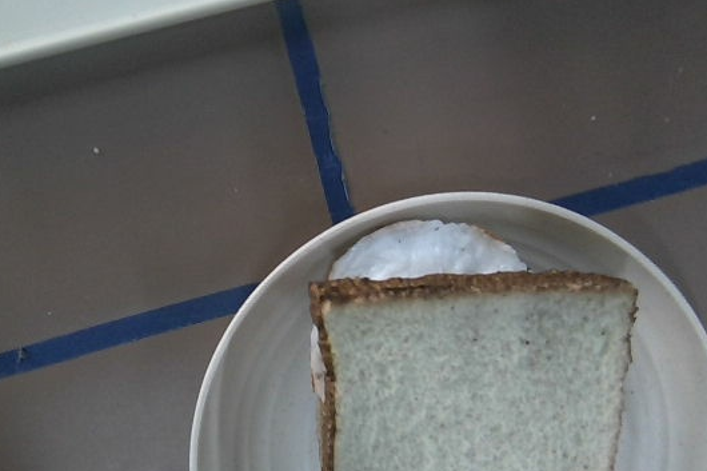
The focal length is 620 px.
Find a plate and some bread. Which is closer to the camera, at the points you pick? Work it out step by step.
Plate: pixel (252, 452), depth ≈ 24.0 cm
Bread: pixel (475, 384), depth ≈ 20.2 cm
Comparison: 20.2 < 24.0
Closer: bread
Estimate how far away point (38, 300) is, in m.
0.25
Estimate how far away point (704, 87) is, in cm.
23.9
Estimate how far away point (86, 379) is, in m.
0.25
